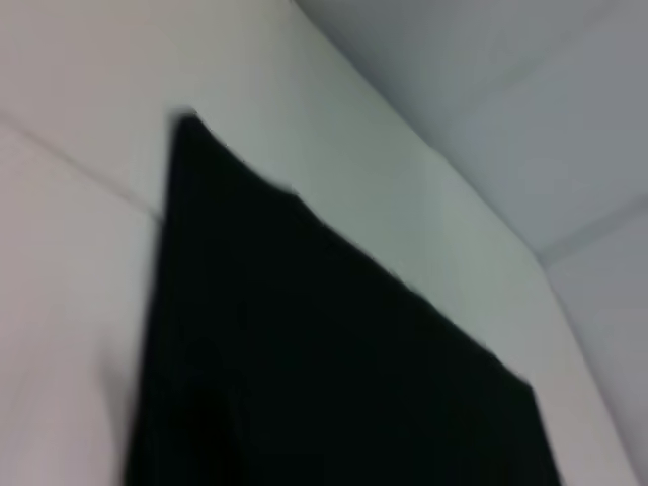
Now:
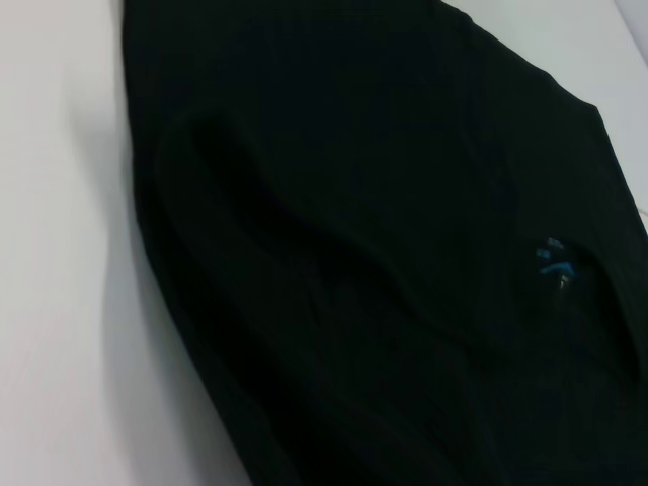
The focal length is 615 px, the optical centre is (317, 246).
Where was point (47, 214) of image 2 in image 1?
[59, 467]
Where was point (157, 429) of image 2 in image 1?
out of view
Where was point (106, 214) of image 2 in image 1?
[107, 470]
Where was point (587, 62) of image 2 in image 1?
[525, 341]
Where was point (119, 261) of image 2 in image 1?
out of view
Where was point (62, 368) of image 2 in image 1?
out of view
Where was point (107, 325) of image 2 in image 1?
out of view
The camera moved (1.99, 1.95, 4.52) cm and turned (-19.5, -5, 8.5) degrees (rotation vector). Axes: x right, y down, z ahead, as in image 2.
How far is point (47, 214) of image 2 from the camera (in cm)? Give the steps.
In image 1: (59, 467)
Lens distortion: small
With the camera's turn undone = (59, 467) rotated by (19.5, 5, -8.5) degrees = (152, 274)
Disparity in x = 152 - 47 = 105 px
Pixels from centre = 152 - 317 = -165 px
Depth = (focal length · move right - pixels from centre · move ahead) / disparity = (615 · 1.99 - (-165) · 4.52) / 105 = (1223.85 - (-745.8)) / 105 = 1969.65 / 105 = 18.8 cm
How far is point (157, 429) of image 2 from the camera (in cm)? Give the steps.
In image 1: out of view, so can't triangulate
Depth by eye ≈ 18.1 cm
